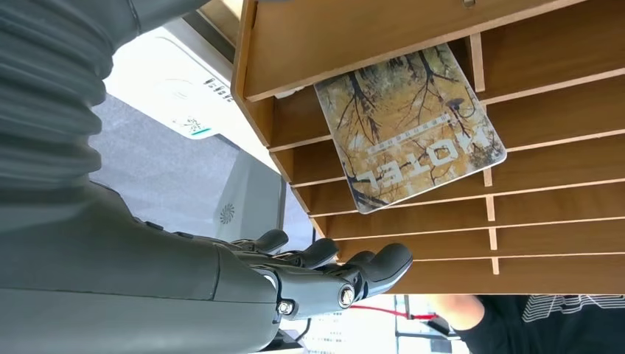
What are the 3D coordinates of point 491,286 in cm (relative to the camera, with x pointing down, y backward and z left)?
(6.4, -19.2, -10.9)

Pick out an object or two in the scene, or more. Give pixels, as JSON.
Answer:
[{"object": "word HOTEL", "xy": [418, 167]}]

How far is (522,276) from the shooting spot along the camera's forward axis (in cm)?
18.6

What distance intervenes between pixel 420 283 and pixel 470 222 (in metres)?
0.06

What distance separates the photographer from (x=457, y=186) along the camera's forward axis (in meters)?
0.15

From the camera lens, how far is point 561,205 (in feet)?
0.51

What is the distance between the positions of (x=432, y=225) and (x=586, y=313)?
756mm

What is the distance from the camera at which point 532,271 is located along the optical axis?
0.18 meters

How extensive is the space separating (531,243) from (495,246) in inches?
0.72

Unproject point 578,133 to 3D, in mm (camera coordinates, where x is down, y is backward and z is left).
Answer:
(-18, -120, -101)

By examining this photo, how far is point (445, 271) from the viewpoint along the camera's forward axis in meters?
0.21

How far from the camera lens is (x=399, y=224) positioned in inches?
7.51

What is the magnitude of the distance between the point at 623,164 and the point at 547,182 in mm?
27

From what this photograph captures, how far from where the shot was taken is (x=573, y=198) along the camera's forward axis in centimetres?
15.3

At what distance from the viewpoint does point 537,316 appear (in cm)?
71.0
